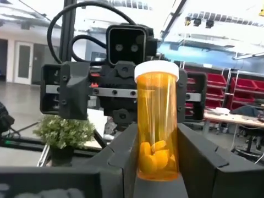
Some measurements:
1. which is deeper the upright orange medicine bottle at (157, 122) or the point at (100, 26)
The point at (100, 26).
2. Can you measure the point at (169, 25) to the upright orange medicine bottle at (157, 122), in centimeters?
488.2 cm.
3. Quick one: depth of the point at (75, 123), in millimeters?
573 mm.
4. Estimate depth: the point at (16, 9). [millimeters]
5046 mm.
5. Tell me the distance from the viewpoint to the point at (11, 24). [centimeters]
518.8 cm.
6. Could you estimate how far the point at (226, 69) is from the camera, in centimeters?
484.1 cm.
